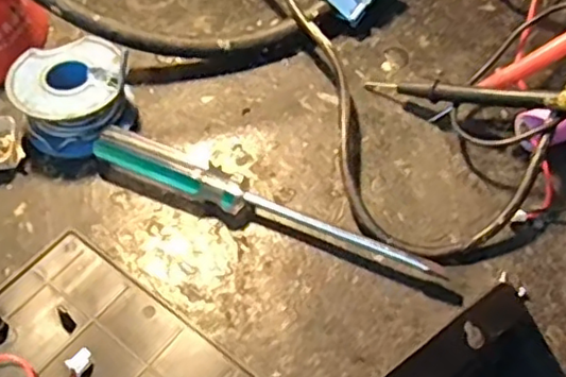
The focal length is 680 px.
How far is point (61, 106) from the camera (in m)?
0.306
